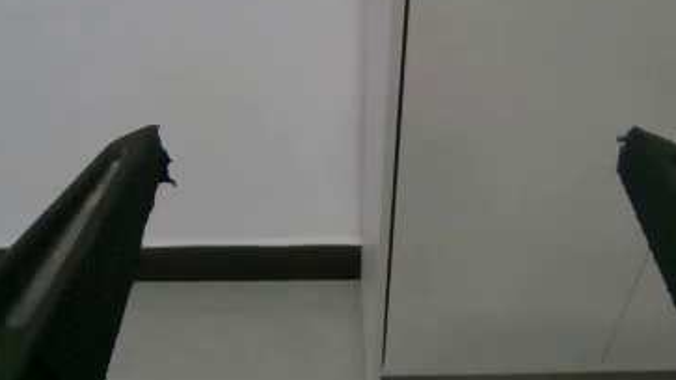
In the comparison between the surface at column 107, row 19 and the surface at column 224, row 157, the closer to the camera is the surface at column 107, row 19.
The surface at column 175, row 278 is at a depth of 778 mm.
Taking the surface at column 568, row 187 as the reference, the surface at column 175, row 97 is farther away by 196 mm.
